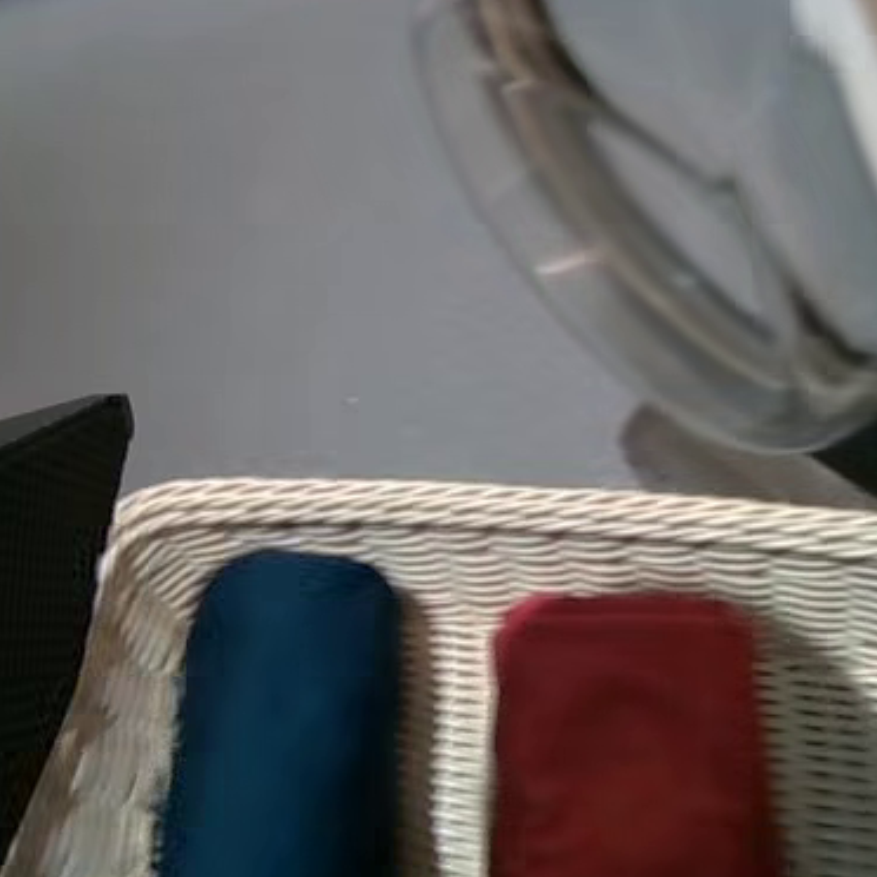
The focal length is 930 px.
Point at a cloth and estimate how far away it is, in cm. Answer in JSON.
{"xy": [326, 755], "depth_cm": 30.2}
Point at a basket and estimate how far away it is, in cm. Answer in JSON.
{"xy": [856, 597], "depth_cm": 29.4}
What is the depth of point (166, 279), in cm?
112.4
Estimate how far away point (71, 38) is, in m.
1.659
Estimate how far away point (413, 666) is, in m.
0.351
